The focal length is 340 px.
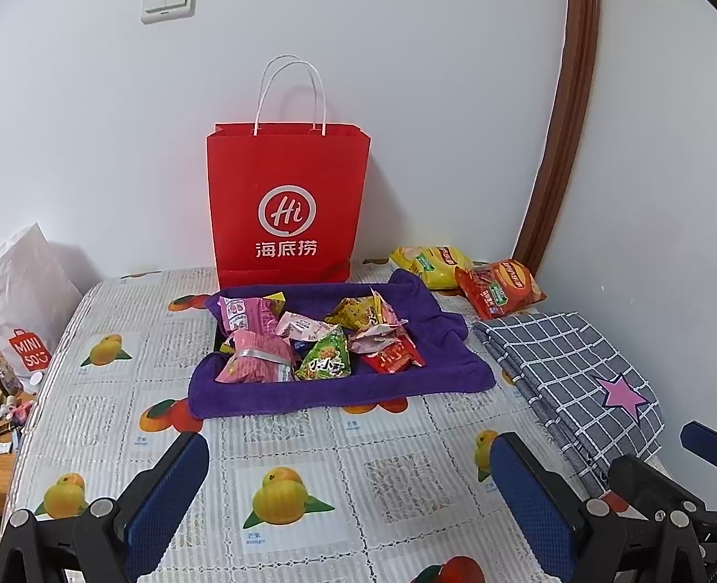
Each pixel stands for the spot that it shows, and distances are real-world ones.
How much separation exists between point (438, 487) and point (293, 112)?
585 millimetres

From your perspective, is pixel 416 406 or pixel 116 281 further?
pixel 116 281

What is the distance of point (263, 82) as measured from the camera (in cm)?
47.4

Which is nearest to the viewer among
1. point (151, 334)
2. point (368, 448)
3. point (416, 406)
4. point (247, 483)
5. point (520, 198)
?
point (247, 483)

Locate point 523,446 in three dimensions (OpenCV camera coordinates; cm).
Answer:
(5.3, 4.8, 9.1)

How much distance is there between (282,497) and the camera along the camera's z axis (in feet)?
0.91

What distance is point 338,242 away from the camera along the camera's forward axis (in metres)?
0.55

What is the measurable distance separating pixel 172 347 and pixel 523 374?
1.656 feet

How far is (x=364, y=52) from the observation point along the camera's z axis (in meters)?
0.48

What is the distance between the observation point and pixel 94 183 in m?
0.46

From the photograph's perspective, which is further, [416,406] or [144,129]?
[144,129]

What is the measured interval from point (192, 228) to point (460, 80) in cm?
58.2

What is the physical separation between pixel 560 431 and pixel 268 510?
1.208 feet

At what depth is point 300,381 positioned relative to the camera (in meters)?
0.37

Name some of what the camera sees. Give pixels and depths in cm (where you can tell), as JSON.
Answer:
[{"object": "yellow chip bag", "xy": [430, 266], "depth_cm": 63.0}, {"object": "folded grey checked cloth", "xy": [572, 385], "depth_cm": 42.1}, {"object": "red chip bag", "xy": [500, 288], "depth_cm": 59.7}, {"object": "white shopping bag", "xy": [21, 296]}, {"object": "red paper bag", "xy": [288, 202], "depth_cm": 48.2}, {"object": "purple towel", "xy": [339, 391], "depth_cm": 37.6}]

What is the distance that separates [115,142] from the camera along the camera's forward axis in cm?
44.0

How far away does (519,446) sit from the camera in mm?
91

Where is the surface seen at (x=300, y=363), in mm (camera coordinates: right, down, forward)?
(-75, 92, 427)
